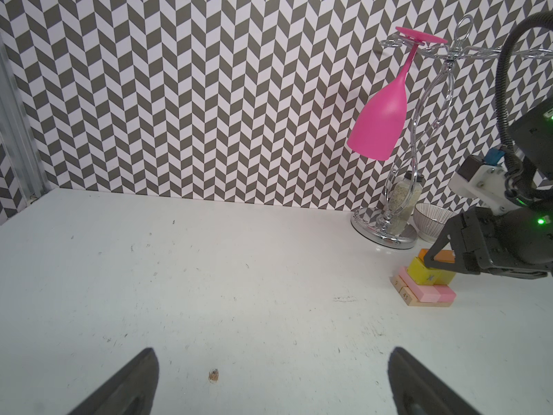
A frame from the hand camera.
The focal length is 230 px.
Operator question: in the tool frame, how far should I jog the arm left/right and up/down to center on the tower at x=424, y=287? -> 9.5 inches to the right and 5.8 inches down
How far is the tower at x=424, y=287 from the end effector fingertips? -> 14.1 inches
